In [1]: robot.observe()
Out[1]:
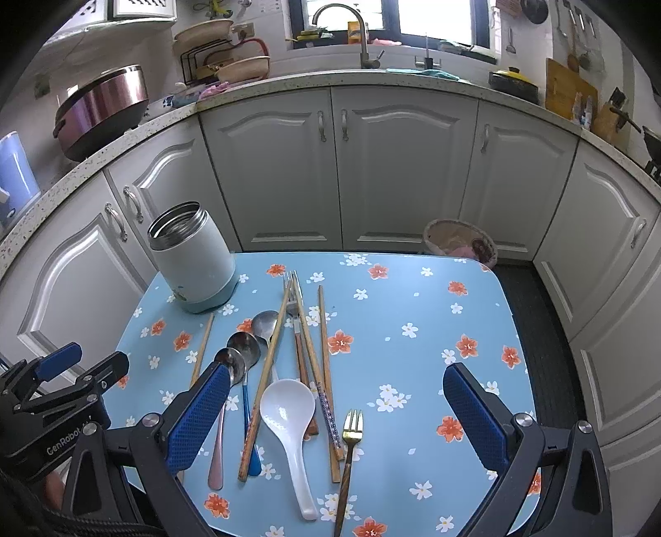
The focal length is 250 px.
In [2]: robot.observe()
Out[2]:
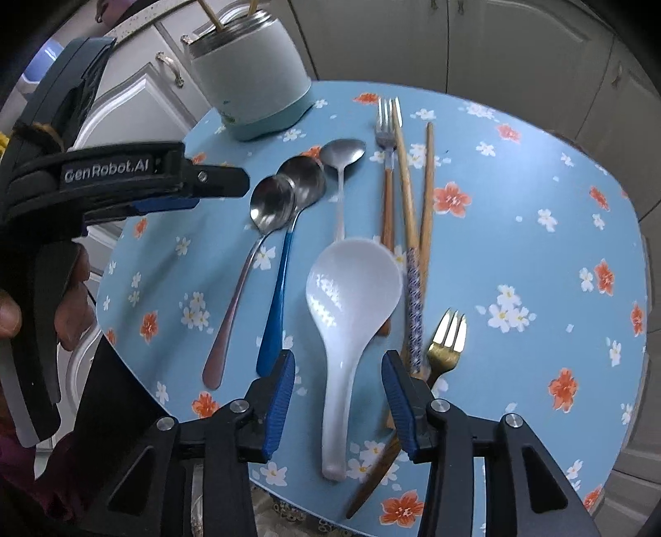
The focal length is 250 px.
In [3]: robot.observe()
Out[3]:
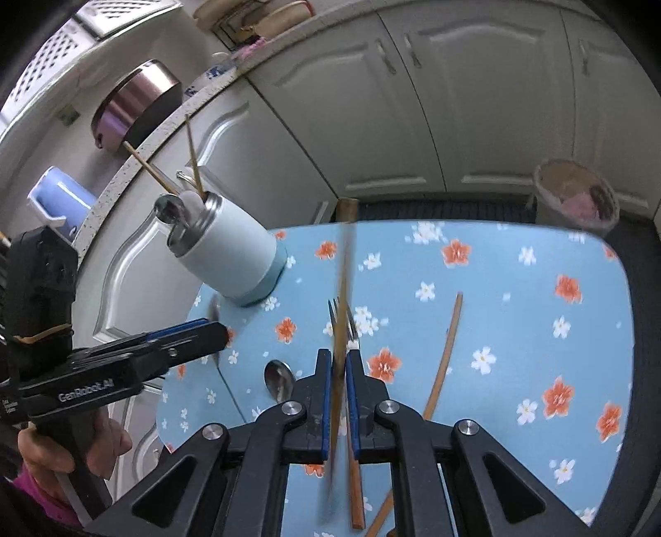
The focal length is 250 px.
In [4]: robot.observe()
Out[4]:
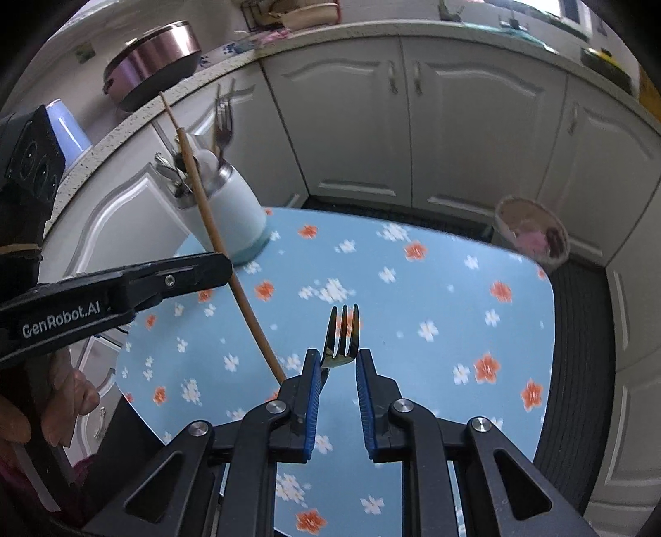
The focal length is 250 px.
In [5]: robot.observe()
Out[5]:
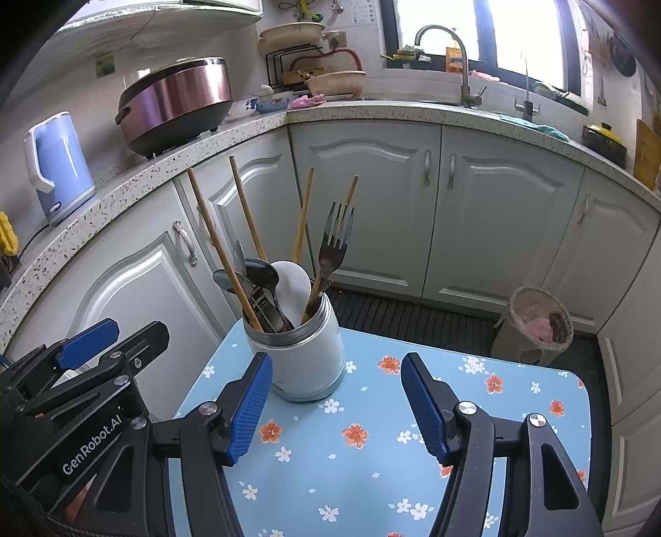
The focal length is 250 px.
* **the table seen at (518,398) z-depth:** 25.0 centimeters
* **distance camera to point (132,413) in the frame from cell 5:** 6.5 centimeters
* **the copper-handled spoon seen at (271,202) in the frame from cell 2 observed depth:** 17.1 centimeters
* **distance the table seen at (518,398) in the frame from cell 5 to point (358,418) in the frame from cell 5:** 21.7 centimeters
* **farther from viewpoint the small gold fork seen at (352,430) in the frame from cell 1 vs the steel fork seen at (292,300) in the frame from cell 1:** the steel fork
